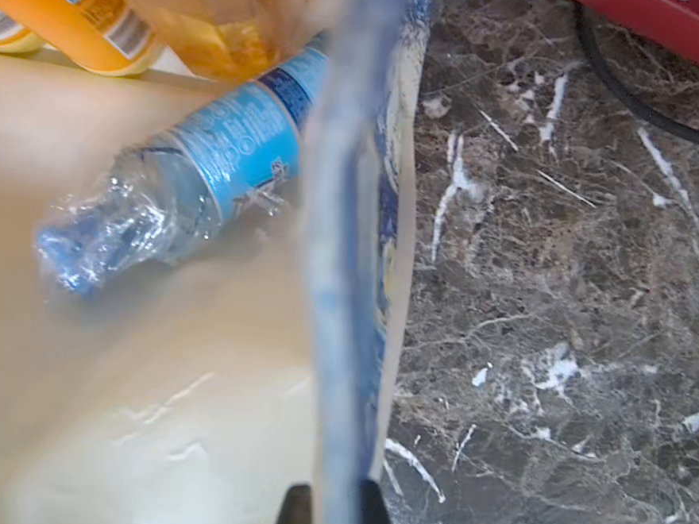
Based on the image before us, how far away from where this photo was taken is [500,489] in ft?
1.06

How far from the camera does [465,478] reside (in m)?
0.32

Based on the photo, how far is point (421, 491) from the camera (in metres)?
0.32

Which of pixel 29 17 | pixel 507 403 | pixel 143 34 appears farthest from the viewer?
pixel 507 403

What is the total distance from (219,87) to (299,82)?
0.06 meters

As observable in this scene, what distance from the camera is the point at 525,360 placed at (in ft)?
1.05

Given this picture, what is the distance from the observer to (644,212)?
323 mm

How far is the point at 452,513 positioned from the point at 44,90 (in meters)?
0.31

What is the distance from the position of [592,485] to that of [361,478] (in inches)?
11.21

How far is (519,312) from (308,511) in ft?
0.83

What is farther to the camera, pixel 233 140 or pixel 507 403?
pixel 507 403

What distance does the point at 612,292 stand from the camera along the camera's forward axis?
324mm

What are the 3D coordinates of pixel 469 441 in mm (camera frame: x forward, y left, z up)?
(319, -68, -94)

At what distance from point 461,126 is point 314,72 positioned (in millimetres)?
108

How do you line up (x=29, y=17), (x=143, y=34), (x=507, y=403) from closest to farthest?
1. (x=29, y=17)
2. (x=143, y=34)
3. (x=507, y=403)

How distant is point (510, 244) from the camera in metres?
0.32

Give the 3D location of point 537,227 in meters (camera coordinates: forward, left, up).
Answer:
(0.316, -0.109, 0.020)

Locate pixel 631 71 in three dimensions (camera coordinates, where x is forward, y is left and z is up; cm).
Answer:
(31.7, -16.8, 10.7)

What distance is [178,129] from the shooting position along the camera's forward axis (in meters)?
0.22

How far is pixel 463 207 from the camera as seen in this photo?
0.31m

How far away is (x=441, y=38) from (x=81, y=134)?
20.2 cm
